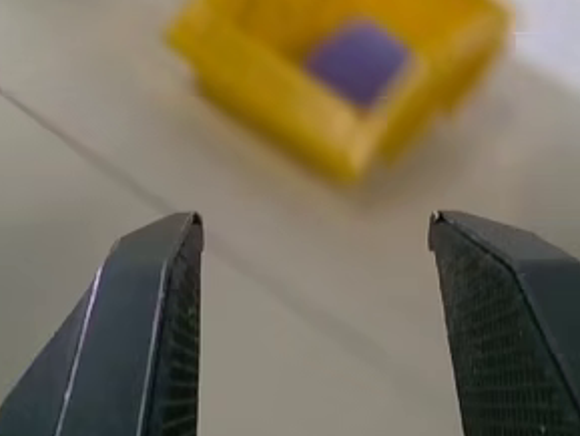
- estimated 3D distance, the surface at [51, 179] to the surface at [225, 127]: 4.2 inches.
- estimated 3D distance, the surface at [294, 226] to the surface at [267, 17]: 4.6 inches.
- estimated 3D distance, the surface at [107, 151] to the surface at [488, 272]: 11.7 inches.
